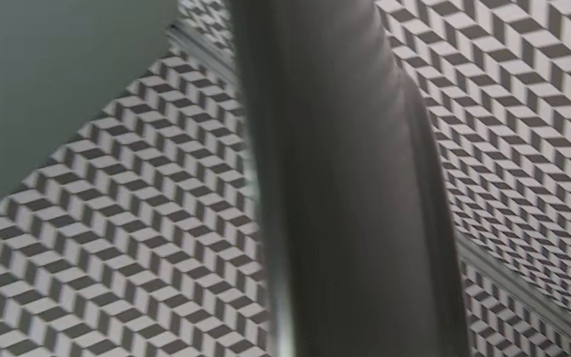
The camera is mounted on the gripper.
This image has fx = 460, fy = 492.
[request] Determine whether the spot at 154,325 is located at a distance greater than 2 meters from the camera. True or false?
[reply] false
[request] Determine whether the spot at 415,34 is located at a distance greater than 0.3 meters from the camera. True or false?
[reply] true
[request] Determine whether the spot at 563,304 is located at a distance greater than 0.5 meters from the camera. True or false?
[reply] true
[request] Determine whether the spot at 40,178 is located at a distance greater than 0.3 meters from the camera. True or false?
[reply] true
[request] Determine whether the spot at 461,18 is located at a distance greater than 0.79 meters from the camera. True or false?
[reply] false
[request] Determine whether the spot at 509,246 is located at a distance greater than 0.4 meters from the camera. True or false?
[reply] true
